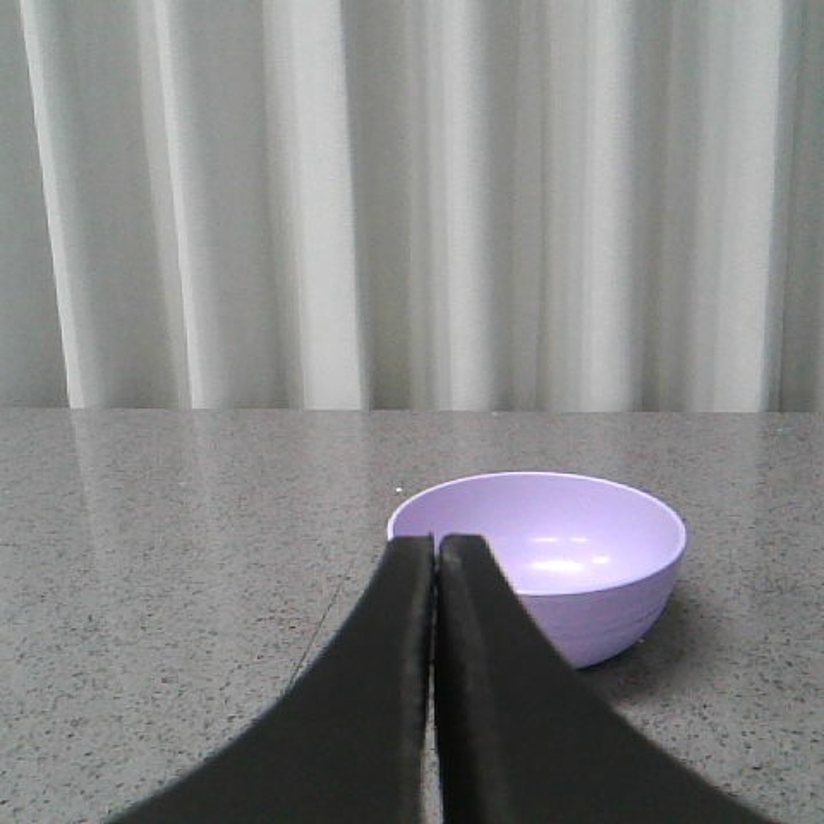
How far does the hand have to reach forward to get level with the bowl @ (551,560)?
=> 276 millimeters forward.
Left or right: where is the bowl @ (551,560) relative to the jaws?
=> Right for the bowl @ (551,560).
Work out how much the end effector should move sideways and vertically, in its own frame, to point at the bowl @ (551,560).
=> Move 60 millimeters right and 172 millimeters down.
